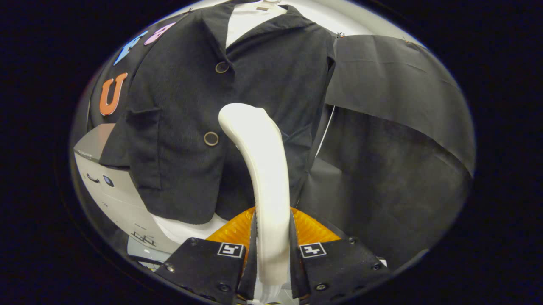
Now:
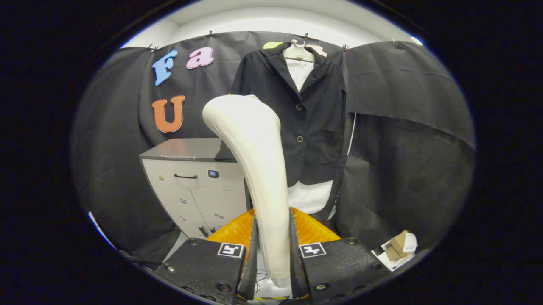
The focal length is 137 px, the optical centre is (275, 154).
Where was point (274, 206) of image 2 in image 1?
moved
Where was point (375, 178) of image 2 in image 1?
[347, 193]
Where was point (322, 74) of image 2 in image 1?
[292, 25]
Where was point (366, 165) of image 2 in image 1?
[337, 173]
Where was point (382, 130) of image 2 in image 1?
[369, 133]
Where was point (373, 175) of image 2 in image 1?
[344, 188]
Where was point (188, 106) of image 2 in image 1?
[128, 85]
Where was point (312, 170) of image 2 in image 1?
[237, 196]
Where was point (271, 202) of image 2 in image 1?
moved
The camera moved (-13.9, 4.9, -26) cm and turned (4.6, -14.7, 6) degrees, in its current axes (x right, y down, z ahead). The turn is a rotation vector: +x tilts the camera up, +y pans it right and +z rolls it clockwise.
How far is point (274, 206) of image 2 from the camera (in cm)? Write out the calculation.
In image 1: it moved, so can't triangulate
Depth ~ 11.2 cm
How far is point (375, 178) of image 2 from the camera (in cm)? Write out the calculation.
In image 1: (347, 193)
Lens distortion: too large to triangulate
Depth ~ 80.2 cm
